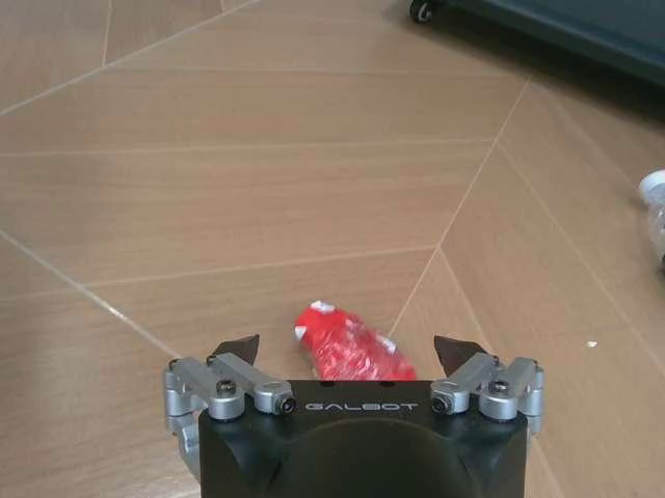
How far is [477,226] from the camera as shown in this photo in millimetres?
390

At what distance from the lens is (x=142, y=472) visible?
0.228 metres

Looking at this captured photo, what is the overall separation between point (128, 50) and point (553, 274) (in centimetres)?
51.3

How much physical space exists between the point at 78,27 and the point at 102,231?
31.6 cm

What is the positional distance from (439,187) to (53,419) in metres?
0.364

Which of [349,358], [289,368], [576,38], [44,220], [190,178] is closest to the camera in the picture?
[349,358]

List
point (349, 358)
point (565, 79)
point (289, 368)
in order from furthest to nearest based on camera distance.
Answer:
point (565, 79) > point (289, 368) > point (349, 358)

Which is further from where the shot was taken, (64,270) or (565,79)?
(565,79)

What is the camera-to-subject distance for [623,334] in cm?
34.7

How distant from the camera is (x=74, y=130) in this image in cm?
37.2

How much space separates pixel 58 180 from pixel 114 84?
14.3 centimetres

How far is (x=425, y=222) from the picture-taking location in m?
0.380

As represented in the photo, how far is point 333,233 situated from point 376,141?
0.143 meters

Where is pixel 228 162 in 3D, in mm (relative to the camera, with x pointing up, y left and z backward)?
(83, 94, -381)

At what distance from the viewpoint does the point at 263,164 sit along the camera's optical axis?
1.271 ft

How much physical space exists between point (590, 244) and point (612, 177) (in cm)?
13.0

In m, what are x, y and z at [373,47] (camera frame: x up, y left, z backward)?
(0.284, -0.062, -0.564)

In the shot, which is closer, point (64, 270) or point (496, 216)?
point (64, 270)

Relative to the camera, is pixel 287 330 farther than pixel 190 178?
No

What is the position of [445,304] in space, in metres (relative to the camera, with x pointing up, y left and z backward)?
(-0.044, -0.095, -0.333)

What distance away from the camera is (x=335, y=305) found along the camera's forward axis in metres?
0.312

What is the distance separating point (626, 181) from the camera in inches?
18.83

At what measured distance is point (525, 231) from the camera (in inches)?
15.67
